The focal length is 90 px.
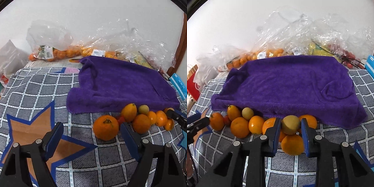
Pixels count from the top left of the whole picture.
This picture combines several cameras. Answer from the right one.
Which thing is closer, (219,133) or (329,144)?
(329,144)

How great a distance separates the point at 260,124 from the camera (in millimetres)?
143

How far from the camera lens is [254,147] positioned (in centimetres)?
6.1

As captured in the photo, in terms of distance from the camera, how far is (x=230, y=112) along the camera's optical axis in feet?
0.532

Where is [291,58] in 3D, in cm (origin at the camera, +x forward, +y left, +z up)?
(28.3, -3.6, 11.9)

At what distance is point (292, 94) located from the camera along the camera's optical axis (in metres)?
0.200

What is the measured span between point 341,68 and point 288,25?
0.292m

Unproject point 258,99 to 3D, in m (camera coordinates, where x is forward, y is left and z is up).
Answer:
(0.213, 0.054, -0.013)

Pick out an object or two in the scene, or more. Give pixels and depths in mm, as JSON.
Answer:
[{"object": "round yellow-green fruit", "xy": [291, 125], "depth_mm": 111}, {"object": "small orange", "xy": [292, 144], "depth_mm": 106}, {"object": "purple towel", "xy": [289, 86], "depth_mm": 223}]

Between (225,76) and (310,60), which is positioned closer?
(310,60)

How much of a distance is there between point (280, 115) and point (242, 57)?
40.5 centimetres

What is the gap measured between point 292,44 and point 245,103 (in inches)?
11.70

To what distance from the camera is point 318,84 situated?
20.8 centimetres

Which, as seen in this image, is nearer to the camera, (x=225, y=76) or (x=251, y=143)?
(x=251, y=143)

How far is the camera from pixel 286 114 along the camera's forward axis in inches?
5.88

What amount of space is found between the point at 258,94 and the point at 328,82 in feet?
0.593

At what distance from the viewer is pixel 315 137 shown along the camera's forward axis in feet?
0.234

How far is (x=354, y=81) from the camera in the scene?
19.4 cm
